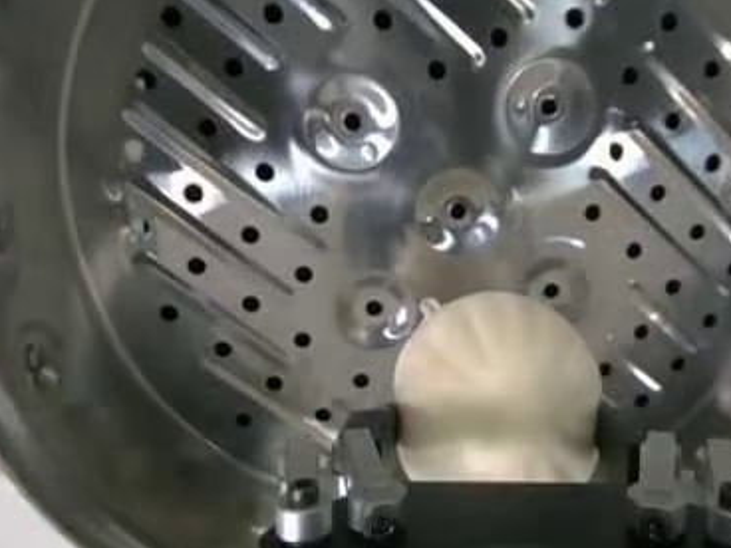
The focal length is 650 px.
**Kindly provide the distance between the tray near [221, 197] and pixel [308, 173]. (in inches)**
1.3 inches.

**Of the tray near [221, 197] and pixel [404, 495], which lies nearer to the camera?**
Pixel [404, 495].

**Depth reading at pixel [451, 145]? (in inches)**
9.1 inches.

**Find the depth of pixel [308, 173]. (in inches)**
9.4 inches.

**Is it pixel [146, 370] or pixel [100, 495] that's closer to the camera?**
Pixel [100, 495].

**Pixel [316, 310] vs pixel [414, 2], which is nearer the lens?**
Pixel [414, 2].

